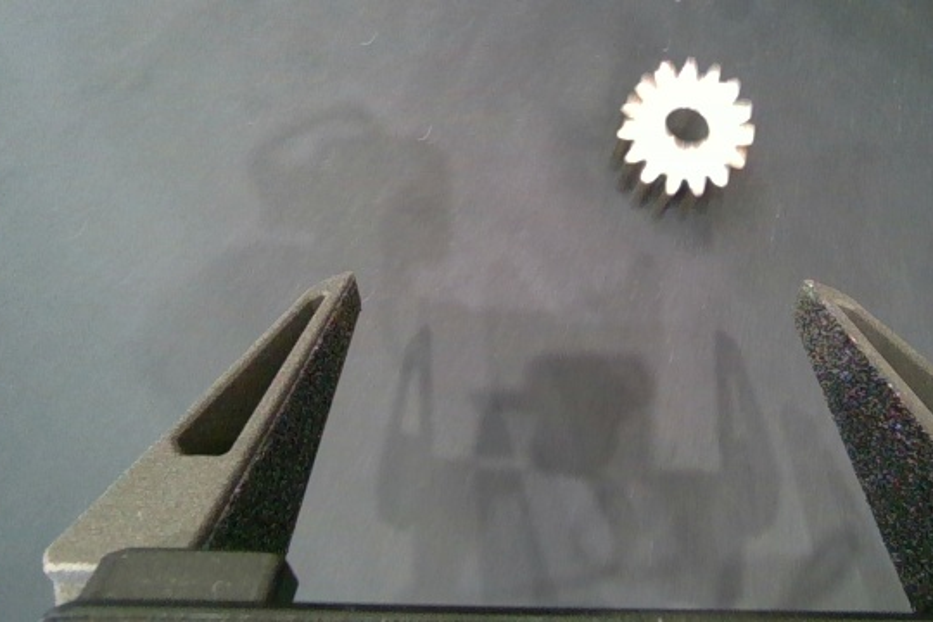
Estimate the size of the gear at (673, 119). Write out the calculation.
Real size ≈ 4.2 cm
Edge pixels: (635, 90), (738, 168)
Size in the image = √((738 - 635)² + (168 - 90)²) = 129 px
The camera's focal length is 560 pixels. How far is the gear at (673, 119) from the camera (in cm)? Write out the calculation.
Depth = focal length × real size / size in the image = 560 × 4.2 / 129 = 18.2 cm
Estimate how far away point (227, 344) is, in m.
0.194
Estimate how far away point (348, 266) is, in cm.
19.7
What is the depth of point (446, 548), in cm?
18.8
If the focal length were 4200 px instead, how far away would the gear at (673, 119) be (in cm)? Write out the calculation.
Depth = focal length × real size / size in the image = 4200 × 4.2 / 129 = 136.7 cm
